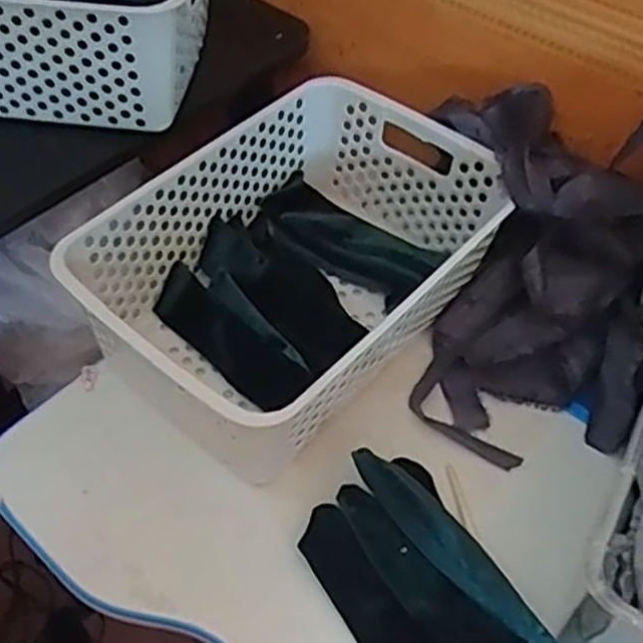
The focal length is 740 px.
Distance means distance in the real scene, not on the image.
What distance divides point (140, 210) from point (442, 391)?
0.263 meters

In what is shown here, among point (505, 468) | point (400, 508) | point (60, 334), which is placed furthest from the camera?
point (60, 334)

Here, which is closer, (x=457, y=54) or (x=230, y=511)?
(x=230, y=511)

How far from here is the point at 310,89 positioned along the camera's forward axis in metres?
0.630

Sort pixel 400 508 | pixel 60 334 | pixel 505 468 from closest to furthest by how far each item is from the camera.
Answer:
pixel 400 508, pixel 505 468, pixel 60 334

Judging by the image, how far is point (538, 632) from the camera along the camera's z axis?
42.9cm

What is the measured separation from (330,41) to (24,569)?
31.77 inches

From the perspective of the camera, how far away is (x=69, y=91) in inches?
22.28

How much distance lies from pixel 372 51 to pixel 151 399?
40.7 centimetres

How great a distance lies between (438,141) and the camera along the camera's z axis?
2.016ft

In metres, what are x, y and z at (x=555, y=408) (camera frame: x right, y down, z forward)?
(0.172, 0.065, 0.574)

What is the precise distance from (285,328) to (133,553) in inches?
8.71

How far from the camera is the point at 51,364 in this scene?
63.0 centimetres

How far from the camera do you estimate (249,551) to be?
481 mm

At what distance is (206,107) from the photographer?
65.7 centimetres

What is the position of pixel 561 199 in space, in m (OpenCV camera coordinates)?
(0.162, -0.083, 0.528)

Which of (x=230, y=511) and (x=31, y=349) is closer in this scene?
(x=230, y=511)

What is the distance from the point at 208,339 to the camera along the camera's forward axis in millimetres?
575

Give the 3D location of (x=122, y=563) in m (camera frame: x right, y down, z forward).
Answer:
(-0.132, 0.160, 0.478)

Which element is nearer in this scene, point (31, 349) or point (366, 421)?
point (366, 421)

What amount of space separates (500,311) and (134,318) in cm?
28.9

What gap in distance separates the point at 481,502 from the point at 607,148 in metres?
0.295

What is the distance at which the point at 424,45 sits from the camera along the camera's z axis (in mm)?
678
